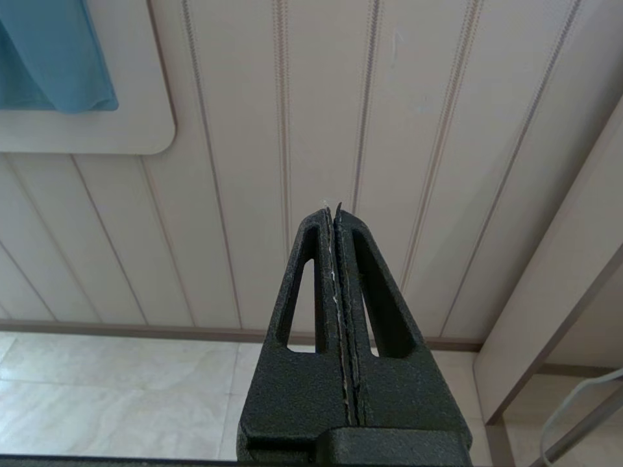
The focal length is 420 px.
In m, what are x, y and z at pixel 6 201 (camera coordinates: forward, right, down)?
(0.713, -0.536, -0.056)

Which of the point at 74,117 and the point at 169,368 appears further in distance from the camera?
the point at 169,368

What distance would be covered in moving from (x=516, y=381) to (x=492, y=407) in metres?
0.146

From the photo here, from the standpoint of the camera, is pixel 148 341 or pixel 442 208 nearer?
pixel 442 208

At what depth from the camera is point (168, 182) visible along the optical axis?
2.163 feet

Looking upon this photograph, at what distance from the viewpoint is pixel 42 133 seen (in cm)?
58.2

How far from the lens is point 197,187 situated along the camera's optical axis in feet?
2.176

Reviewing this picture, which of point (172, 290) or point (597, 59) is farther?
point (172, 290)

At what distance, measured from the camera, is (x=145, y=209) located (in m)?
0.710

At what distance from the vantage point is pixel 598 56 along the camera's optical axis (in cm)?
48.9

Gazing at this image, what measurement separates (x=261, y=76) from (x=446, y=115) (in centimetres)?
24.1

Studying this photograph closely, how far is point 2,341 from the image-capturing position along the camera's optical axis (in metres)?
1.098

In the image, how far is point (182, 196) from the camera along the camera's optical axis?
0.683 meters

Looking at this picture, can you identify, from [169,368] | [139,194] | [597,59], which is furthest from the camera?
[169,368]

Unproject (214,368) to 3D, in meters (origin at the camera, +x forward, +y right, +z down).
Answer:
(1.025, -0.240, 0.332)

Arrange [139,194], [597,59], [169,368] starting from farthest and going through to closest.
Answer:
[169,368], [139,194], [597,59]

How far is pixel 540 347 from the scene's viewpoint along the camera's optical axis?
2.263ft

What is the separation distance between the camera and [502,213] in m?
0.673

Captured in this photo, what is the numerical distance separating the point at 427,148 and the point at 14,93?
54.4 cm

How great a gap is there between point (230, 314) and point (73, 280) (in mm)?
347

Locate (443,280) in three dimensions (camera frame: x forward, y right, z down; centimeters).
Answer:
(81.5, 25.1, 9.0)

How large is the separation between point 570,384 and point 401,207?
733 mm

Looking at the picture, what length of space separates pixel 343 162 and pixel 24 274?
0.748 meters
